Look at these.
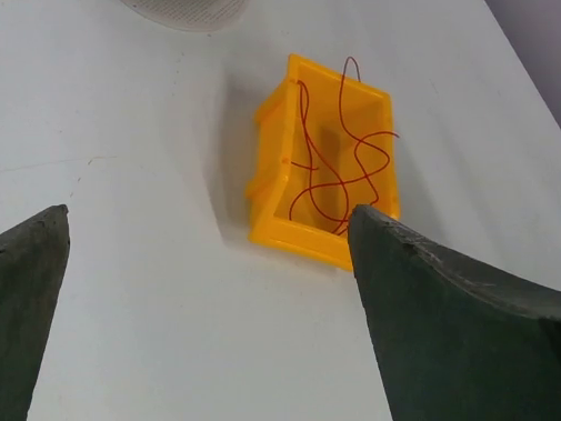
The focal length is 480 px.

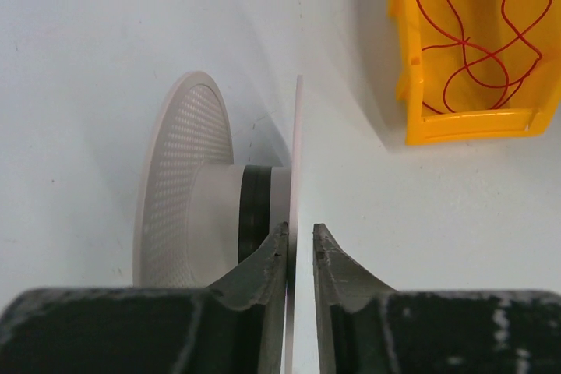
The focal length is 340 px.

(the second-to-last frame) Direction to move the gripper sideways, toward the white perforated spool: left.
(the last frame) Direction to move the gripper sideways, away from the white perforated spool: right.
